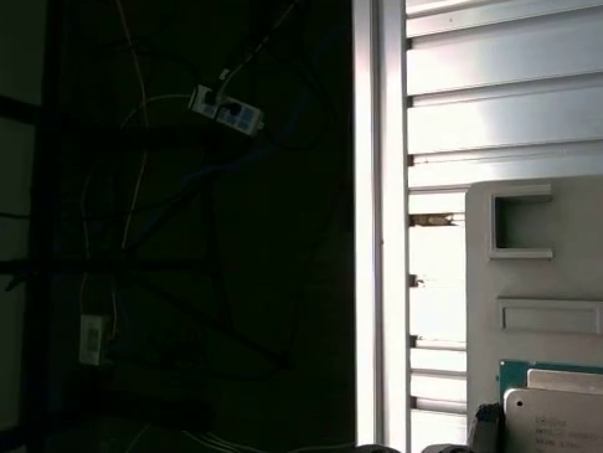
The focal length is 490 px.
| camera range to point column 103, row 377 (inches) | 55 |
| point column 551, row 128 depth estimate (inches) | 11 |
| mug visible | No. |
